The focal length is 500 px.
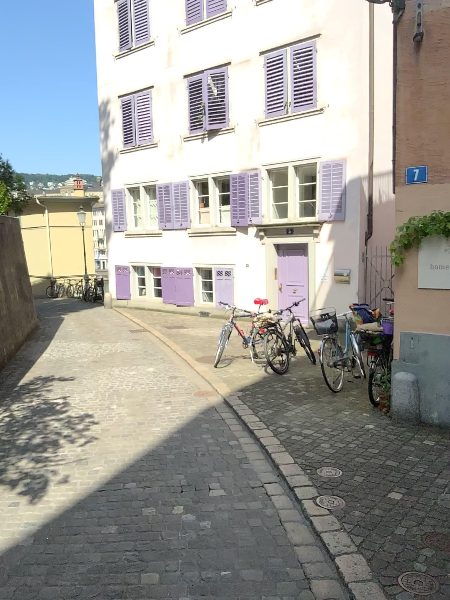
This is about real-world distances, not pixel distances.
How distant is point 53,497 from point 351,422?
286cm

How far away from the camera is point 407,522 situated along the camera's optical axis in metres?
2.98

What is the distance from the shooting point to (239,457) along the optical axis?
4.16 meters

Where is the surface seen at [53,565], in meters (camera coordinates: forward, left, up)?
(2.64, 0.91, -1.40)

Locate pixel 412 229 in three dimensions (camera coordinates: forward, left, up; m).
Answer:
(4.77, -1.77, 0.65)

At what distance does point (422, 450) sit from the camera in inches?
165

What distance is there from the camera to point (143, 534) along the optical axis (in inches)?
116

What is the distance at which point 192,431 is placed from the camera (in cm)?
480

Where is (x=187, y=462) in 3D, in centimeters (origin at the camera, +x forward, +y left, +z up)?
(407, 31, -133)

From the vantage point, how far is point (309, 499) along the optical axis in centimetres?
336

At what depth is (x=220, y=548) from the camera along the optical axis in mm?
2818

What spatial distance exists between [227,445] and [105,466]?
3.51ft

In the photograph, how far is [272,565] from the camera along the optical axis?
2670 millimetres

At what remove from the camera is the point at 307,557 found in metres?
2.72
